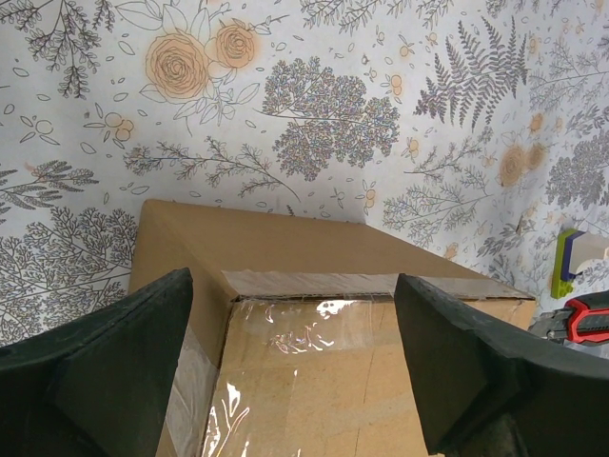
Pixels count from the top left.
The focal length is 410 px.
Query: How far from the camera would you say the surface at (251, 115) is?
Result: The camera is 11.3 inches from the surface at (251, 115).
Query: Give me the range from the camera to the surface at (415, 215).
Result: Maybe 15.6 inches.
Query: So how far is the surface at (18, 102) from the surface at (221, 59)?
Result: Roughly 4.7 inches in a straight line.
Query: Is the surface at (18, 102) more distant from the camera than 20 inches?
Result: no
